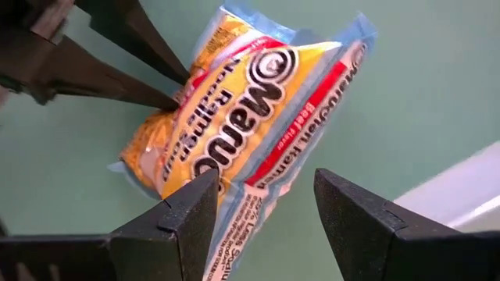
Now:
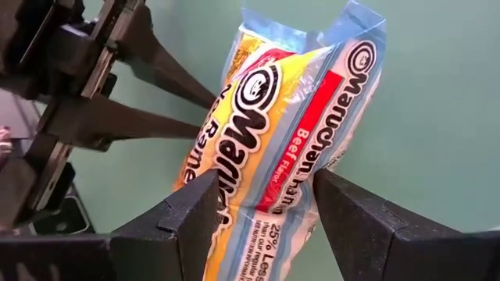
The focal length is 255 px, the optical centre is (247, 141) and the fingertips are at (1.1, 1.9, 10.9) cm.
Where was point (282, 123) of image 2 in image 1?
[296, 97]
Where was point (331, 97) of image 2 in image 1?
[336, 82]
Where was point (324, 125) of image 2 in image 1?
[327, 103]
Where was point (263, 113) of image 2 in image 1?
[280, 87]
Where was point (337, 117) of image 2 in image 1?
[336, 99]
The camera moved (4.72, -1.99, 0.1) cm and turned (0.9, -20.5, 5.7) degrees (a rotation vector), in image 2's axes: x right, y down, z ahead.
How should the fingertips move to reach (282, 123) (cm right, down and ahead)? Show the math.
Same point in image 1: (296, 97)
Lens distortion: small
Corrected for the turn = (296, 97) rotated by (-0.9, 20.5, -5.7) degrees = (397, 85)
Shift in x = 397 - 282 = 115 px
Pixels from centre = 397 - 247 = 150 px
Depth = (focal length * move right - pixels from centre * move ahead) / shift = (255 * 4.72 - 150 * 0.1) / 115 = (1203.6 - 15) / 115 = 1188.6 / 115 = 10.3 cm
Right of the camera = (x - centre x) * depth / focal length = (282 - 247) * 10.3 / 255 = 1.4 cm
Down from the camera = (y - centre y) * depth / focal length = (123 - 141) * 10.3 / 255 = -0.7 cm
Offset = (right, down, depth) - fingertips = (1.4, -0.7, 10.3) - (1.1, 1.9, 10.9) = (0.3, -2.6, -0.6) cm
Between the fingers? no
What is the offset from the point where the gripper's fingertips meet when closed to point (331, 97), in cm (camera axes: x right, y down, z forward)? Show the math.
Same point in image 1: (336, 82)
Lens distortion: small
Corrected for the turn = (336, 82) rotated by (-0.9, 20.5, -5.7) degrees = (450, 58)
Shift in x = 450 - 331 = 119 px
Pixels from centre = 450 - 247 = 203 px
Depth = (focal length * move right - pixels from centre * move ahead) / shift = (255 * 4.72 - 203 * 0.1) / 119 = (1203.6 - 20.3) / 119 = 1183.3 / 119 = 9.9 cm
Right of the camera = (x - centre x) * depth / focal length = (331 - 247) * 9.9 / 255 = 3.3 cm
Down from the camera = (y - centre y) * depth / focal length = (97 - 141) * 9.9 / 255 = -1.7 cm
Offset = (right, down, depth) - fingertips = (3.3, -1.7, 9.9) - (1.1, 1.9, 10.9) = (2.2, -3.6, -1.0) cm
Between the fingers? no
